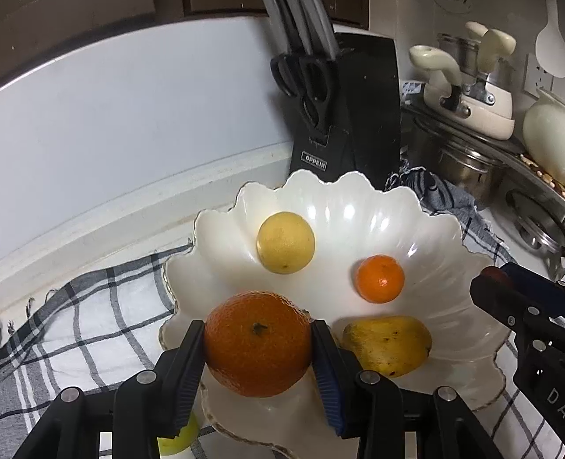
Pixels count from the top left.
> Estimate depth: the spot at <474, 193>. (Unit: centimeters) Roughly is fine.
36 centimeters.
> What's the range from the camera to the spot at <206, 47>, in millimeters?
246 millimeters.
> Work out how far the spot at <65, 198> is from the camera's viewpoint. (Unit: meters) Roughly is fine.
0.24 meters.
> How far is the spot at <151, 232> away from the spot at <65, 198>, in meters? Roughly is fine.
0.12 meters.
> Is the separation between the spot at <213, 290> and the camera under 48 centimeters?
Yes.
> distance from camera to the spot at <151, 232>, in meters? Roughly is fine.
0.32 meters.
